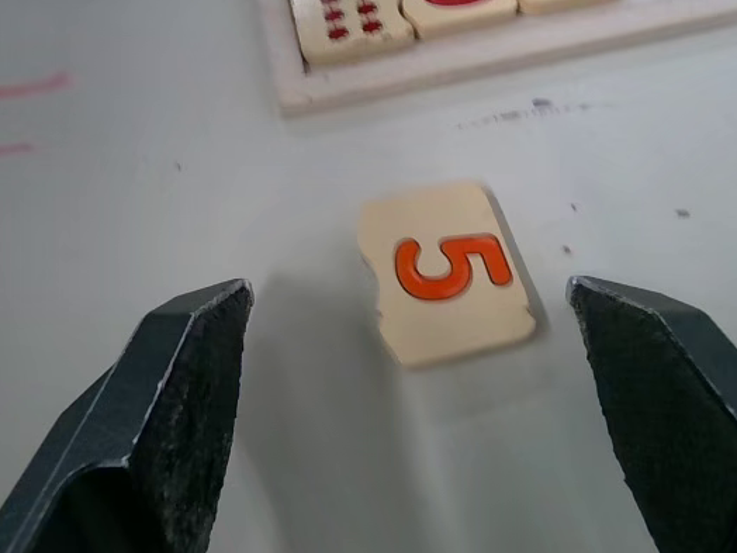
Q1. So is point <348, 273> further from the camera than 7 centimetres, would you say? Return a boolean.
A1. true

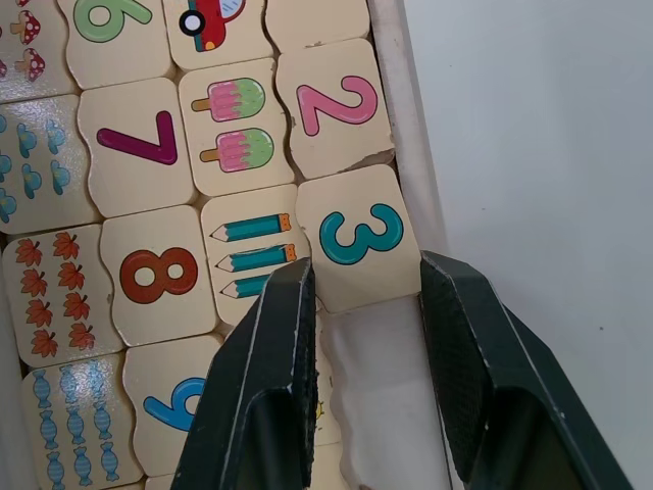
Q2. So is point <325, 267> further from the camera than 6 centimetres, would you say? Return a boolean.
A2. true

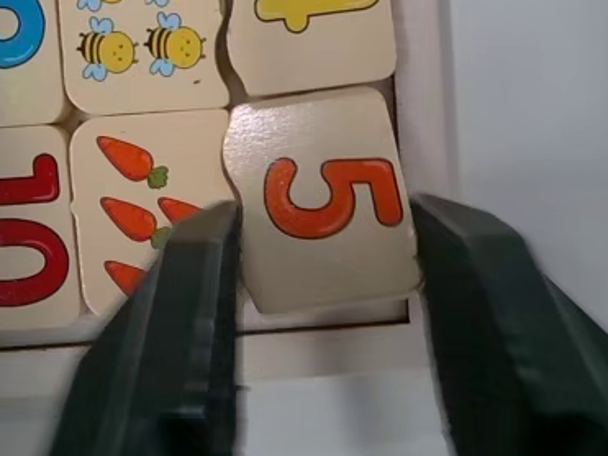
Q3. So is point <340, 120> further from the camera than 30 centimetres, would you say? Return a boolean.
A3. false

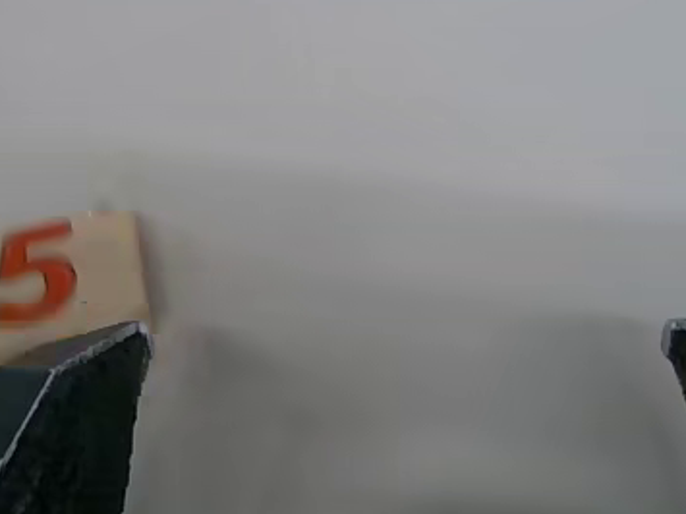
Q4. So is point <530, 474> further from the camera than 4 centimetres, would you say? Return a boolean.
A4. true

